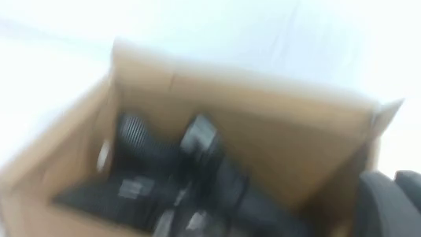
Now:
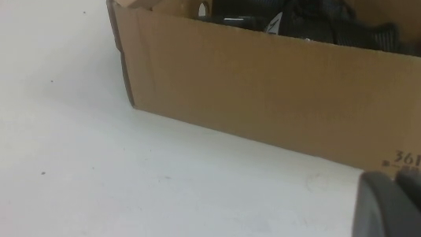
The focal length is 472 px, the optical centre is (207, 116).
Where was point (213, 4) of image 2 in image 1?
[113, 156]
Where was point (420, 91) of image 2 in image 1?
out of view
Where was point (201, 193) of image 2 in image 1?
out of view
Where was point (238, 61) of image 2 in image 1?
out of view
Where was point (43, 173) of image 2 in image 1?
out of view
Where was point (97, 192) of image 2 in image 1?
out of view
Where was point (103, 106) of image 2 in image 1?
out of view
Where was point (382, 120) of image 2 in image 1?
out of view
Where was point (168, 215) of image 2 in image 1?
out of view
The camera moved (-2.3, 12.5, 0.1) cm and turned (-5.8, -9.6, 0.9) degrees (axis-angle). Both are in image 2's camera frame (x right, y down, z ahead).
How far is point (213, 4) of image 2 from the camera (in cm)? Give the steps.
Match in image 1: (113, 156)
Lens distortion: small
Corrected for the turn = (113, 156) rotated by (5.8, 9.6, -0.9) degrees = (194, 109)
Parallax in y = 109 - 4 = 105 px
Pixels from centre = 109 - 116 = -7 px
Depth = (focal length · move down - pixels from centre · move ahead) / parallax = (472 · 12.5 - (-7) · 0.1) / 105 = (5900 - (-0.7)) / 105 = 5900.7 / 105 = 56.2 cm
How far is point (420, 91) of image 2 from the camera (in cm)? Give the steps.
Match in image 1: out of view, so can't triangulate
Depth ≈ 34.4 cm
